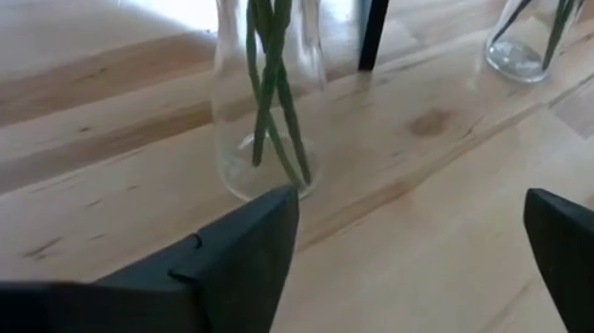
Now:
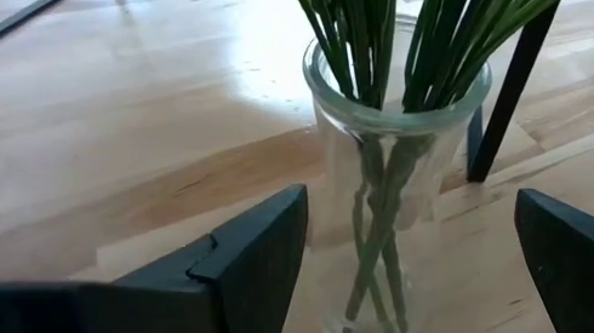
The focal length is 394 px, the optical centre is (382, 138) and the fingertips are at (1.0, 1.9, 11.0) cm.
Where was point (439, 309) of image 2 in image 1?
[336, 162]
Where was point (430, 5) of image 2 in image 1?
out of view
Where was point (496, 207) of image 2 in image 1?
[384, 89]
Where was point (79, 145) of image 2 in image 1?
out of view
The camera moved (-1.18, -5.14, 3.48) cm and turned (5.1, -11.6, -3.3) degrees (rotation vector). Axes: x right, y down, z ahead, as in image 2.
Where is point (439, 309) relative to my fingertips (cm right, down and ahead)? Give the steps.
In image 1: (336, 162)
Lens distortion: small
Without the rotation = (336, 162) rotated by (-5.1, 11.6, 3.3) degrees = (414, 197)
Disparity in y = 197 - 309 = -112 px
Pixels from centre = 197 - 138 = 59 px
Depth = (focal length × move down - pixels from centre × move ahead) / disparity = (394 × (-5.14) - 59 × 3.48) / (-112) = (-2025.16 - 205.32) / (-112) = -2230.48 / (-112) = 19.9 cm
Right of the camera = (x - centre x) × depth / focal length = (439 - 382) × 19.9 / 394 = 2.9 cm
Down from the camera = (y - centre y) × depth / focal length = (309 - 138) × 19.9 / 394 = 8.6 cm
Offset = (right, down, depth) - fingertips = (2.9, 8.6, 19.9) - (1.0, 1.9, 11.0) = (1.9, 6.7, 8.9) cm
Would the fingertips close on that exact spot? no
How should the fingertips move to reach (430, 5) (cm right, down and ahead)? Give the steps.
In image 1: out of view, so can't triangulate
Depth by eye ≈ 9.0 cm
Right of the camera = (x - centre x) × depth / focal length = (430 - 382) × 9.0 / 394 = 1.1 cm
Down from the camera = (y - centre y) × depth / focal length = (5 - 138) × 9.0 / 394 = -3.0 cm
Offset = (right, down, depth) - fingertips = (1.1, -3.0, 9.0) - (1.0, 1.9, 11.0) = (0.1, -4.9, -2.0) cm
Would the fingertips close on that exact spot? no
